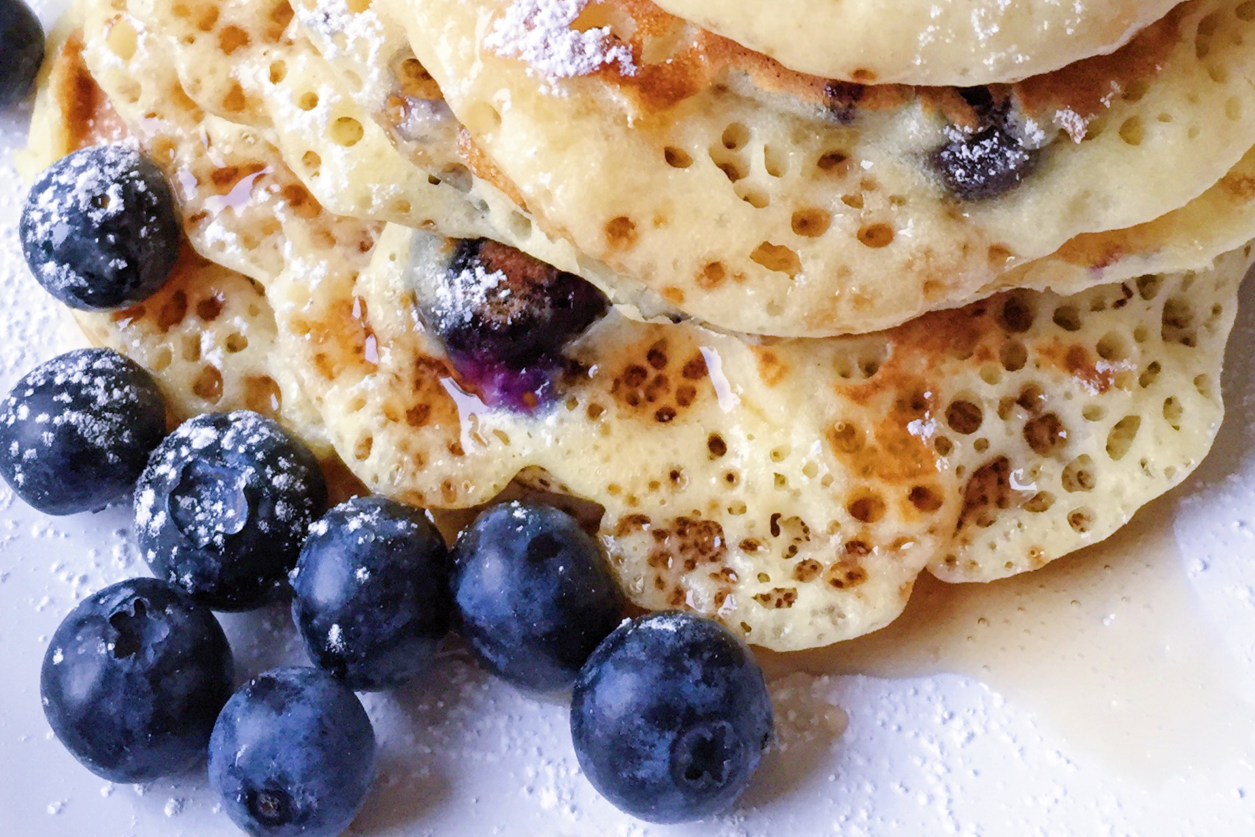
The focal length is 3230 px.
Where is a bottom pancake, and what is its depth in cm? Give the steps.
Position in the image: (682, 399)
Opposite edges: (78, 318), (1170, 487)
Apparent size = √((1170 - 78)² + (487 - 318)²) = 1105 px
True size ≈ 9.1 cm
Depth = focal length × true size / apparent size = 3230 × 9.1 / 1105 = 26.6 cm
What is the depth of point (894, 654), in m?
0.26
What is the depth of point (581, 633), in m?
0.26
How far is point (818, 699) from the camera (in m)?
0.26
